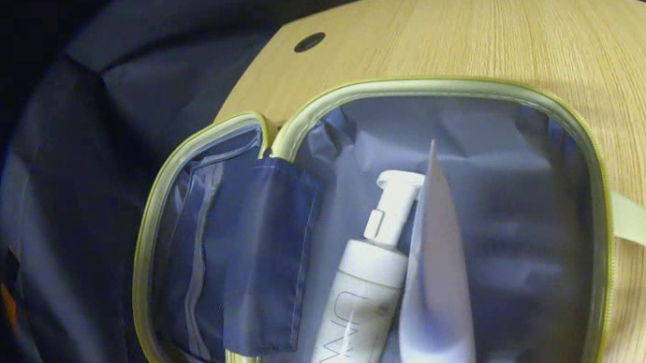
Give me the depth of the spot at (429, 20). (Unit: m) 0.328 m
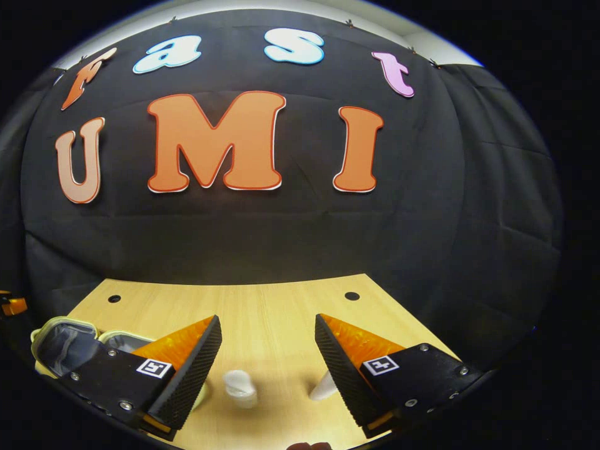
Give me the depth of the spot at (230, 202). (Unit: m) 0.522 m
